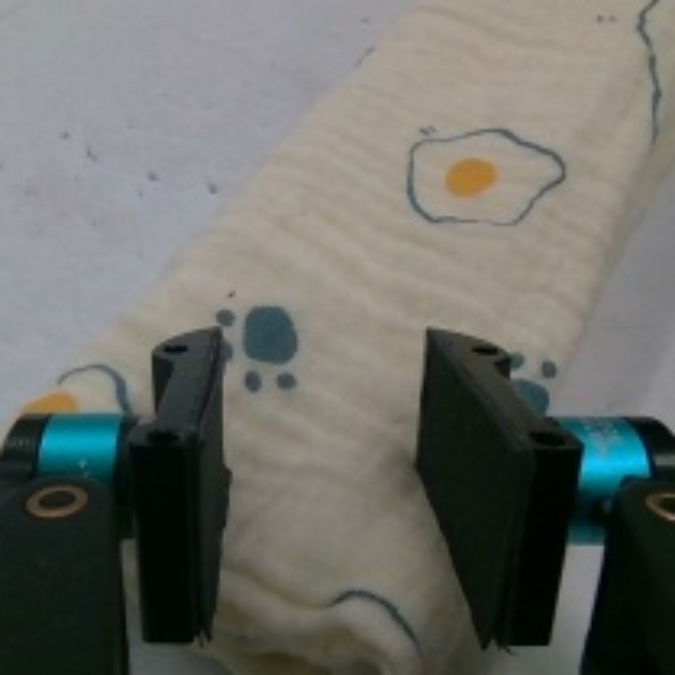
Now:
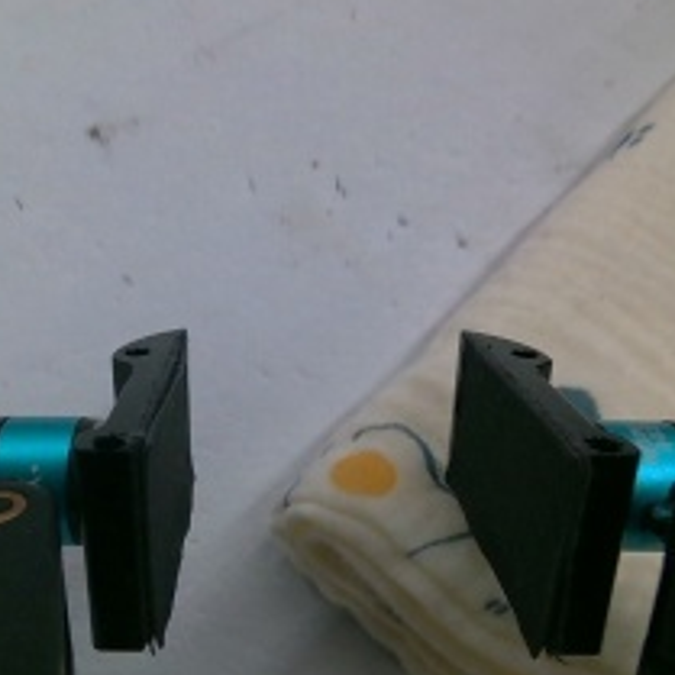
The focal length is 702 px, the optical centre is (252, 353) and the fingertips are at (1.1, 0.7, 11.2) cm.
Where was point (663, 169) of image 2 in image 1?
[374, 84]
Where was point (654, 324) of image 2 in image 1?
[356, 233]
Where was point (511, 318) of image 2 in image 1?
[215, 245]
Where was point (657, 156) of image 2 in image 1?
[370, 73]
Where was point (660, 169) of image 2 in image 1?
[371, 85]
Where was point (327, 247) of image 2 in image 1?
[74, 211]
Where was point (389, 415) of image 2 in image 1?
[93, 356]
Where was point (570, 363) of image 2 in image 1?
[270, 281]
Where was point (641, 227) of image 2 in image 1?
[348, 141]
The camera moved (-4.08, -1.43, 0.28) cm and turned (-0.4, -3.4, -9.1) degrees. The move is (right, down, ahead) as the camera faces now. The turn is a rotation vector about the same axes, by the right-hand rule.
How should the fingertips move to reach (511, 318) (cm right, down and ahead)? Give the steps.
In image 1: (215, 245)
Lens distortion: small
With the camera's turn undone = (215, 245) rotated by (0.4, 3.4, 9.1) degrees = (274, 239)
Parallax in x = 274 - 511 = -237 px
Pixels from centre = 274 - 252 = 22 px
Depth = (focal length * move right - pixels from centre * move ahead) / parallax = (702 * (-4.08) - 22 * 0.28) / (-237) = (-2864.16 - 6.16) / (-237) = -2870.32 / (-237) = 12.1 cm
Right of the camera = (x - centre x) * depth / focal length = (511 - 252) * 12.1 / 702 = 4.5 cm
Down from the camera = (y - centre y) * depth / focal length = (318 - 353) * 12.1 / 702 = -0.6 cm
Offset = (right, down, depth) - fingertips = (4.5, -0.6, 12.1) - (1.1, 0.7, 11.2) = (3.4, -1.3, 0.9) cm
Is that point where the fingertips would close? maybe
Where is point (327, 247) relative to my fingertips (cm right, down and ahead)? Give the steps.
In image 1: (74, 211)
Lens distortion: small
With the camera's turn undone = (74, 211) rotated by (0.4, 3.4, 9.1) degrees = (142, 185)
Parallax in x = 142 - 327 = -185 px
Pixels from centre = 142 - 252 = -110 px
Depth = (focal length * move right - pixels from centre * move ahead) / parallax = (702 * (-4.08) - (-110) * 0.28) / (-185) = (-2864.16 - (-30.8)) / (-185) = -2833.36 / (-185) = 15.3 cm
Right of the camera = (x - centre x) * depth / focal length = (327 - 252) * 15.3 / 702 = 1.6 cm
Down from the camera = (y - centre y) * depth / focal length = (247 - 353) * 15.3 / 702 = -2.3 cm
Offset = (right, down, depth) - fingertips = (1.6, -2.3, 15.3) - (1.1, 0.7, 11.2) = (0.5, -3.0, 4.1) cm
Is that point where the fingertips would close? no
